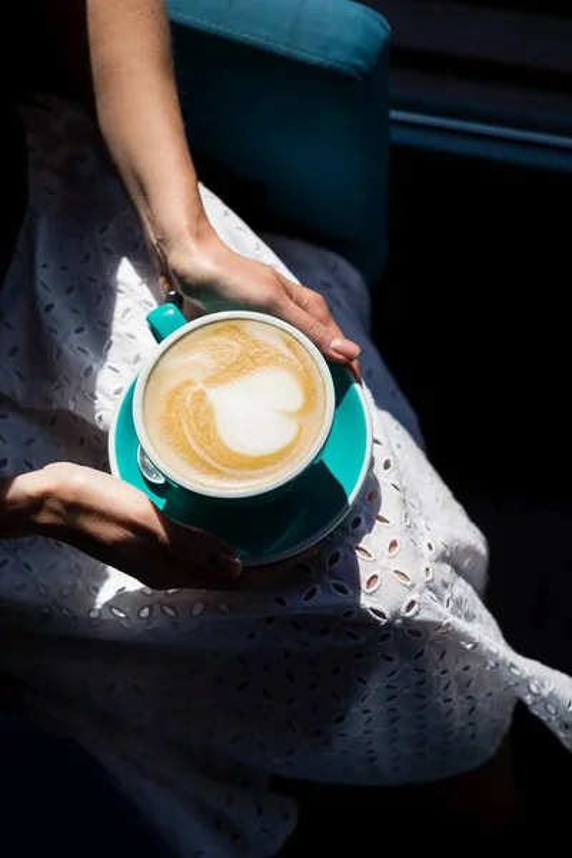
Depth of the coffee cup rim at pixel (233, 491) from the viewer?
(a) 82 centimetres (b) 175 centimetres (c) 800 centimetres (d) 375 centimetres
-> (a) 82 centimetres
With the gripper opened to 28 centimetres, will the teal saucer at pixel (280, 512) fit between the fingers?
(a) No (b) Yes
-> (b) Yes
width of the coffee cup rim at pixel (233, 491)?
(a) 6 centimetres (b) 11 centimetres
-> (b) 11 centimetres
